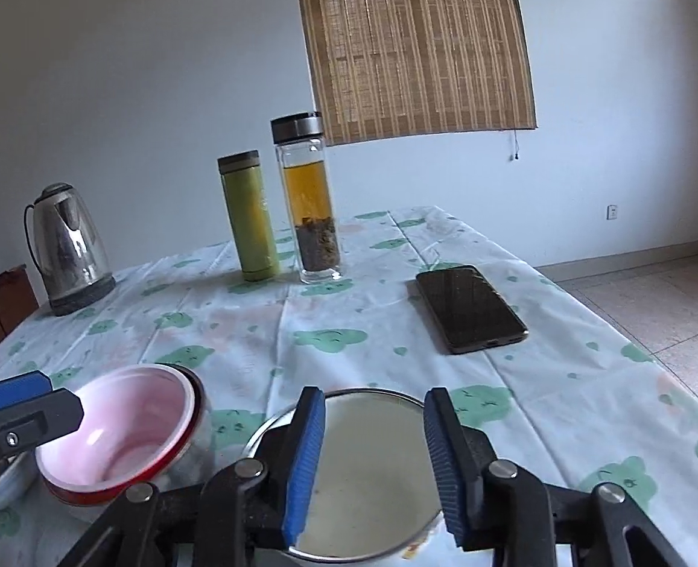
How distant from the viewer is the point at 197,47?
4.798 feet

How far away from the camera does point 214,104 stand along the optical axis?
1.591 meters

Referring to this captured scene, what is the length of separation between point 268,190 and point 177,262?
1.144 meters

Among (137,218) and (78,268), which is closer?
(78,268)

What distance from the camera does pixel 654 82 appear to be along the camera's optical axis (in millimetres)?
1541

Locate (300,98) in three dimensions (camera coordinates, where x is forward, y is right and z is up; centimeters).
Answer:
(162.2, -24.1, 89.2)

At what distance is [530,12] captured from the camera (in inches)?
57.36

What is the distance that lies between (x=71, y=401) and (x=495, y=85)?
2069 mm

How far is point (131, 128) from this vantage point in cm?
158.3

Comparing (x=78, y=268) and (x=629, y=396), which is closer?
(x=629, y=396)

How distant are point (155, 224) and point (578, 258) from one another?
2.479 metres

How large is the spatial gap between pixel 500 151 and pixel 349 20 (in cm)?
104.2

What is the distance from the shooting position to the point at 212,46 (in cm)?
147.1

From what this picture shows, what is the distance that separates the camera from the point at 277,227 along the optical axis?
1850 millimetres

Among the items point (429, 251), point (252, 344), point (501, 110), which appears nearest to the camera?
point (252, 344)

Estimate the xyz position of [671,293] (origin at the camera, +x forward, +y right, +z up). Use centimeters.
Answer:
(163.6, 196.9, -3.1)

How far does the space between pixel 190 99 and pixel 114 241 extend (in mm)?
893

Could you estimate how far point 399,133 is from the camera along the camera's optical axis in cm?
174.5

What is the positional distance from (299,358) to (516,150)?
6.215 ft

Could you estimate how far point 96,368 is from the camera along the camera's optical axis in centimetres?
35.8

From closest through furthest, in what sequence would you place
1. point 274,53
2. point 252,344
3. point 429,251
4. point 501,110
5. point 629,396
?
point 629,396 < point 252,344 < point 429,251 < point 274,53 < point 501,110

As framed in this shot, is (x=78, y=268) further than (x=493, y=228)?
No

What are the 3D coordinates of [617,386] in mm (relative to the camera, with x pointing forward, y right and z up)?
(214, 198, -74)
